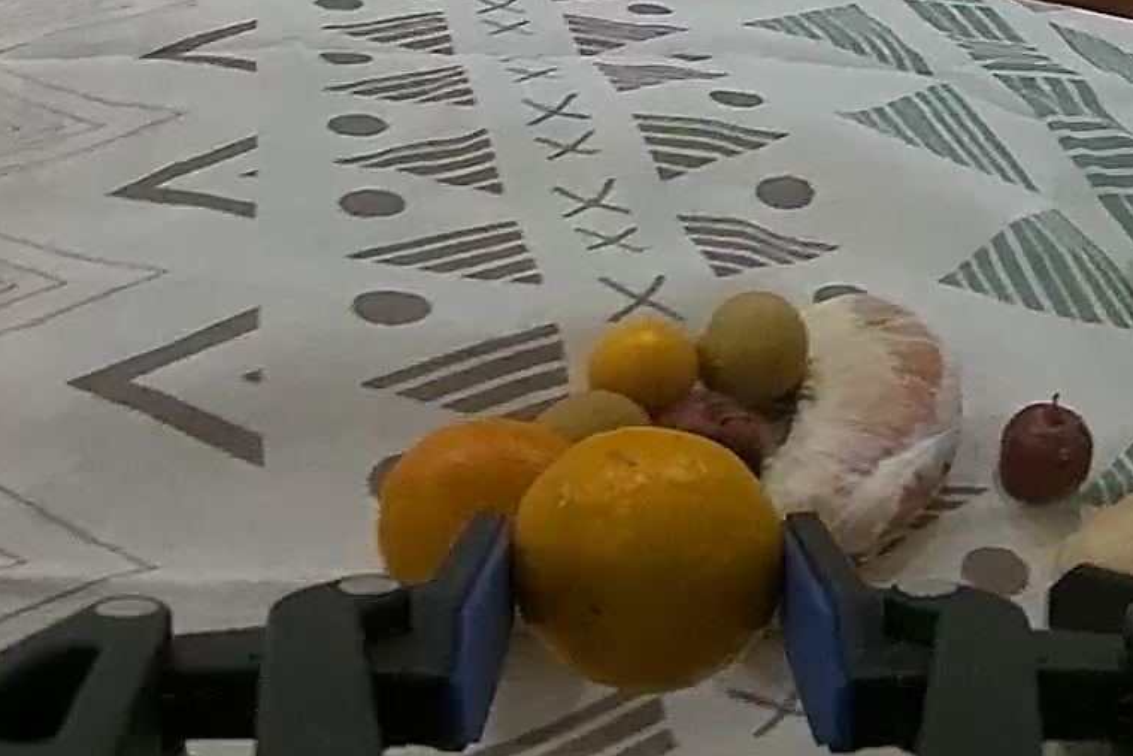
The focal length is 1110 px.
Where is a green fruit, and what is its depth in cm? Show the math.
Position in the image: (751, 351)
Opposite edges: (709, 322), (803, 372)
Size in the image = √((803 - 709)² + (372 - 322)²) = 106 px
True size ≈ 2.6 cm
Distance from the camera = focal length · true size / size in the image = 1110 · 2.6 / 106 = 27.2 cm
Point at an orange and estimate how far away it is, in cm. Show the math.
Position in the image: (644, 541)
Opposite edges: (647, 428), (647, 689)
Size in the image = 689 - 428 = 261 px
True size ≈ 3.4 cm
Distance from the camera = focal length · true size / size in the image = 1110 · 3.4 / 261 = 14.5 cm
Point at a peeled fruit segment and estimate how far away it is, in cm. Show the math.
Position in the image: (875, 426)
Opposite edges: (797, 409), (954, 448)
Size in the image = √((954 - 797)² + (448 - 409)²) = 162 px
True size ≈ 3.8 cm
Distance from the camera = focal length · true size / size in the image = 1110 · 3.8 / 162 = 26.0 cm
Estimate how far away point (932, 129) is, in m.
0.399
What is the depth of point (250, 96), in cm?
33.1
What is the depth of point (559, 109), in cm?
35.2
